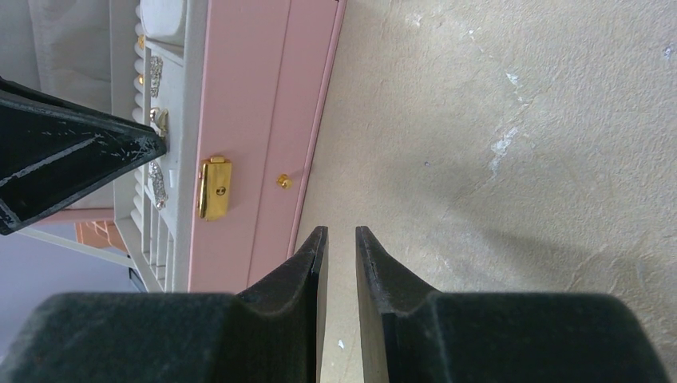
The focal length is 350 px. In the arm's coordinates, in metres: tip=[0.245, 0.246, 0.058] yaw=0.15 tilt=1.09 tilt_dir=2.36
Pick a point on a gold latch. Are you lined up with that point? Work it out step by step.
Gold latch: pixel (217, 167)
Where the gripper would land if lowered straight down: (410, 220)
Error right in the picture ~ -0.071 m
Error up in the picture ~ 0.028 m
Picture right, in the arm's axes = (cos(yaw), sin(yaw)) = (cos(0.15), sin(0.15)) = (0.989, 0.149)
Picture up, in the arm's axes = (-sin(yaw), cos(yaw)) = (-0.149, 0.989)
Move = error right * picture right + error up * picture up = -0.071 * (0.989, 0.149) + 0.028 * (-0.149, 0.989) = (-0.074, 0.017) m
Goal = tip + move = (0.245, 0.246) + (-0.074, 0.017) = (0.171, 0.263) m
Distance to move = sqrt((-0.074)**2 + 0.017**2) = 0.076 m
Lined up (within 0.02 m)? 0.076 >= 0.02, so no
